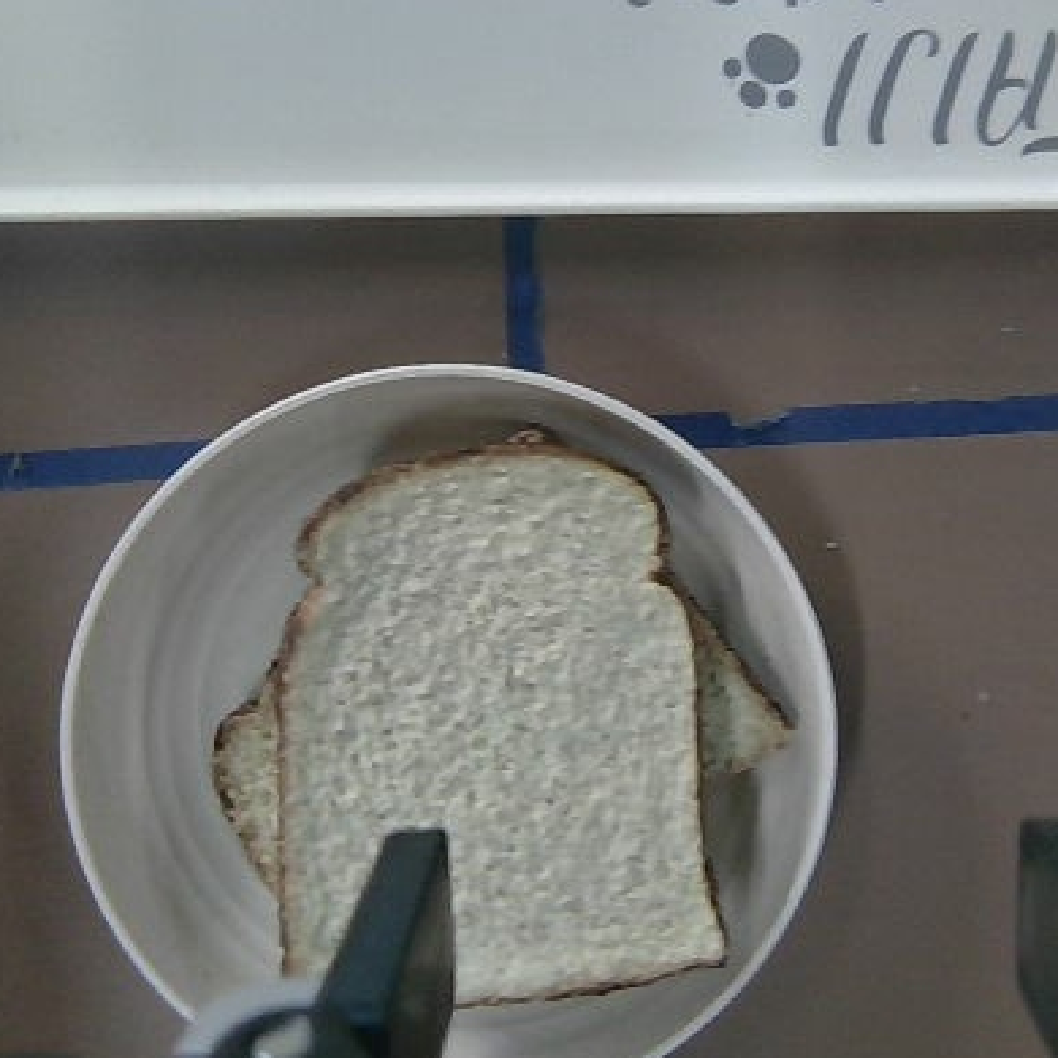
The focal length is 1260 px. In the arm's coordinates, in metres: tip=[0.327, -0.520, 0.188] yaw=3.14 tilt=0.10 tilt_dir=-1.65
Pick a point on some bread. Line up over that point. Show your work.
Bread: pixel (484, 682)
Spot straight below the gripper: (684, 650)
Offset right in the picture ≈ -0.049 m
Offset up in the picture ≈ -0.006 m
Picture right, in the arm's axes = (cos(yaw), sin(yaw)) = (cos(3.14), sin(3.14)) = (-1.000, 0.002)
Picture up, in the arm's axes = (-sin(yaw), cos(yaw)) = (-0.002, -1.000)
Move = offset right · picture right + offset up · picture up = -0.049 · (-1.000, 0.002) + (-0.006) · (-0.002, -1.000) = (0.049, 0.006) m
Target = tip + move = (0.327, -0.520) + (0.049, 0.006) = (0.376, -0.514) m
Length of the move = √(0.049² + 0.006²) = 0.049 m
Already lined up (within 0.02 m)? 0.049 ≥ 0.02, so no
